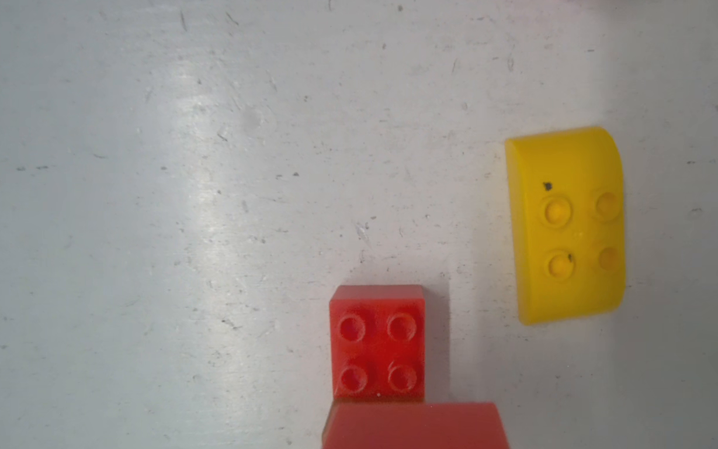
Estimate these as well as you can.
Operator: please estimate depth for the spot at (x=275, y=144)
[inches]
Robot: 5.7 in.
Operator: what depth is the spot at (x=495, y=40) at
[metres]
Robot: 0.139 m.
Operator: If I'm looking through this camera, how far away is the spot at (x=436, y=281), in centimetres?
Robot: 14.7 cm.
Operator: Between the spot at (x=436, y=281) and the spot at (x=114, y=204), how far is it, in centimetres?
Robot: 12.1 cm.
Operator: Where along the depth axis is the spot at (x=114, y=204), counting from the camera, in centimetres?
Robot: 14.8 cm.
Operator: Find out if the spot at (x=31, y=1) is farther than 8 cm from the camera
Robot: Yes.
